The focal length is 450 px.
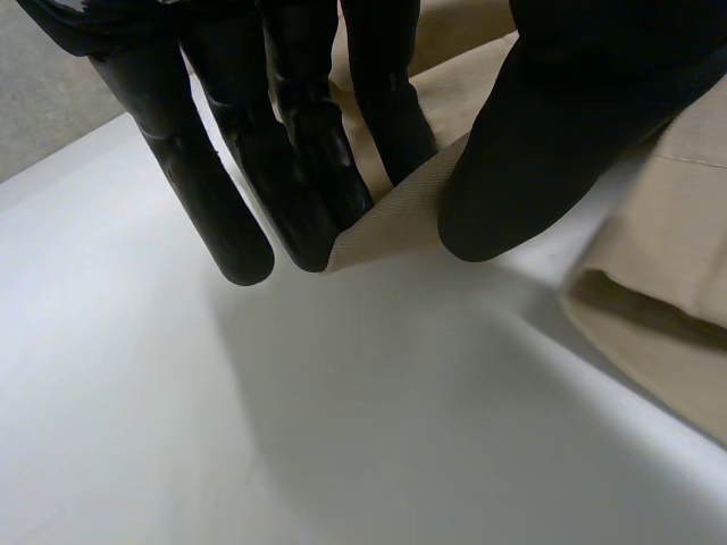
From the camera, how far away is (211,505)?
0.372ft

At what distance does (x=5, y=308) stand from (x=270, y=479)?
8.69 inches

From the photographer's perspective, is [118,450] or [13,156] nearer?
[118,450]

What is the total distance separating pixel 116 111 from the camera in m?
0.55

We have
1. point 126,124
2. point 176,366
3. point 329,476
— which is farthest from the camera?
point 126,124

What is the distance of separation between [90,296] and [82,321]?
0.78 inches

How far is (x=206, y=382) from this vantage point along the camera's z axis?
146 mm

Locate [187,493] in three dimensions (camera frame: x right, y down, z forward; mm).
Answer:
(-47, 58, 119)

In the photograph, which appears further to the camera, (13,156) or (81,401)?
(13,156)

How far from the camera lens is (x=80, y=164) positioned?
0.41 m

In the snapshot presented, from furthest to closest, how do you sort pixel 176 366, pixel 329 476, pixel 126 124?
pixel 126 124 > pixel 176 366 > pixel 329 476

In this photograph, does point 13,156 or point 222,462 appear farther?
point 13,156

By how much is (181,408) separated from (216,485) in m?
0.03

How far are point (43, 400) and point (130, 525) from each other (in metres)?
0.08

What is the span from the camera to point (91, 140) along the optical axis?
484 millimetres

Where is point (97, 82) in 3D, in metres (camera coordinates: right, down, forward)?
(-0.319, -0.231, 0.526)

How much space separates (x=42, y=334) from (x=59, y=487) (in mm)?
99

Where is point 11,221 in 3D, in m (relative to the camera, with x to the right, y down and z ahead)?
(-0.286, -0.044, 0.359)

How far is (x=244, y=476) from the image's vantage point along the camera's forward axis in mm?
116

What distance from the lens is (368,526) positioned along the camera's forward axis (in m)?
0.10

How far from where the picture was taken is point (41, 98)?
0.51 meters

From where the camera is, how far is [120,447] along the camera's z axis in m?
0.14

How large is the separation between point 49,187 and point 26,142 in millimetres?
196
